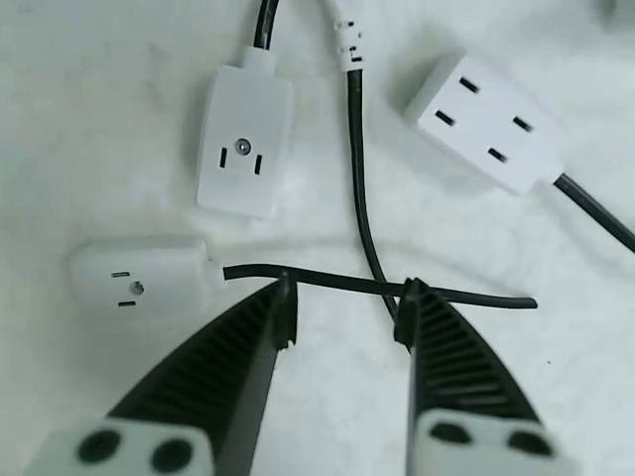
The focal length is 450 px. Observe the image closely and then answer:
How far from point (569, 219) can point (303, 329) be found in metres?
0.116

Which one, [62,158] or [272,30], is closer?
[272,30]

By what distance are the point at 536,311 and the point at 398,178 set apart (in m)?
0.082

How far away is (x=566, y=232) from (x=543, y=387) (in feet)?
0.235

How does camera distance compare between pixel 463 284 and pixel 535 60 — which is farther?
pixel 463 284

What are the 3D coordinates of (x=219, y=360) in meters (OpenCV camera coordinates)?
(-0.020, 0.028, 0.099)

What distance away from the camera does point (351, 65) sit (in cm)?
15.4

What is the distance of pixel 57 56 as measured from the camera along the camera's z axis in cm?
16.7

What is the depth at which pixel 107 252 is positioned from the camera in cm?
16.9

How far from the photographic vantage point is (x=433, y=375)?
0.306 feet

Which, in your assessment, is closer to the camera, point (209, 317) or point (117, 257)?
point (117, 257)

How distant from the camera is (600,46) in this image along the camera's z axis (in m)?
0.155

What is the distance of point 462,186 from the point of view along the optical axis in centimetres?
17.3

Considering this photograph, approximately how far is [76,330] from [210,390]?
142 millimetres

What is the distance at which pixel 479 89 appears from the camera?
143mm

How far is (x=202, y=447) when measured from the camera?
0.073 m

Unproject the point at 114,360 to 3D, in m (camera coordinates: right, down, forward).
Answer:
(-0.090, 0.059, 0.208)
